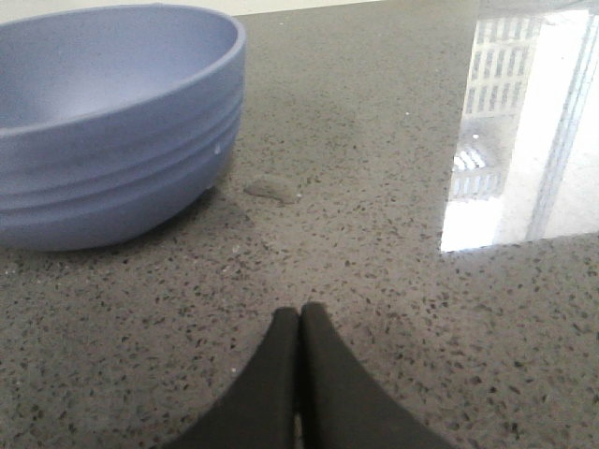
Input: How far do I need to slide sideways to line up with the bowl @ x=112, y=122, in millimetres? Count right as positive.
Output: -56
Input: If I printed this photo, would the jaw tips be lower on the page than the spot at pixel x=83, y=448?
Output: No
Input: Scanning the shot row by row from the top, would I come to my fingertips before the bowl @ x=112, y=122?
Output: No
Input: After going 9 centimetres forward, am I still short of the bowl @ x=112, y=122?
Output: No
